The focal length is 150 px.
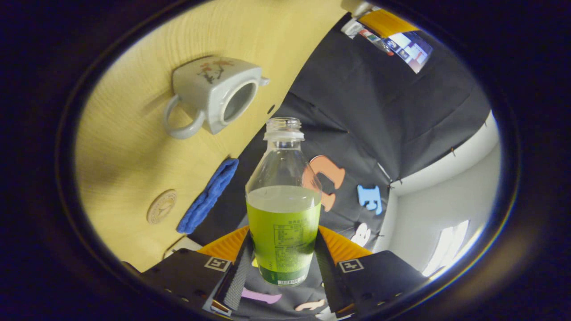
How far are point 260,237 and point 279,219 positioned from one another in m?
0.028

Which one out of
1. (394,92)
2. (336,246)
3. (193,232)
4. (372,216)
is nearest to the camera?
(336,246)

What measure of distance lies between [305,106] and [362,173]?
76.1 centimetres

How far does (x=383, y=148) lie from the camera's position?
1.012 metres

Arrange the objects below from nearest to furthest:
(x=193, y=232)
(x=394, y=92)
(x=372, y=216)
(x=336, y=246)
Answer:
(x=336, y=246) → (x=193, y=232) → (x=394, y=92) → (x=372, y=216)

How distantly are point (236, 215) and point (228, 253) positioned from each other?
0.575 metres

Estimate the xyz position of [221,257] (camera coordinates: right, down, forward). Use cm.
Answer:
(-4.4, 7.0, 6.6)

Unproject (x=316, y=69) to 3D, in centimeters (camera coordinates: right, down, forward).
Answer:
(16.7, -62.0, 63.3)

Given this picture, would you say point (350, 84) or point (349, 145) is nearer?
point (350, 84)

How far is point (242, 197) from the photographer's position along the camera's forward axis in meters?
0.624

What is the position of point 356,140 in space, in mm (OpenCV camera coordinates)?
(579, -226, 1086)

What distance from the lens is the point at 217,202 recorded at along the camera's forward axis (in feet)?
1.866

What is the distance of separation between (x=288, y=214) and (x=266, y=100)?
1.693 feet

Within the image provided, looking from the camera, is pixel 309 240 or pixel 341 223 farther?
pixel 341 223

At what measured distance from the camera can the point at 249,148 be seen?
713mm

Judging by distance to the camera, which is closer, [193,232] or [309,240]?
[309,240]

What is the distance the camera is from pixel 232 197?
1.982 ft

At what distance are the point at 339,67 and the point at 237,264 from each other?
2.901 ft

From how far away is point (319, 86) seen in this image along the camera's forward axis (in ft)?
2.476

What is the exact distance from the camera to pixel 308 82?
75.0 centimetres

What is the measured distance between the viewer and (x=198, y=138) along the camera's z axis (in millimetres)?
248

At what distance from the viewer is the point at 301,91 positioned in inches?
32.60

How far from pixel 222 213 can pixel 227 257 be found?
1.906 ft
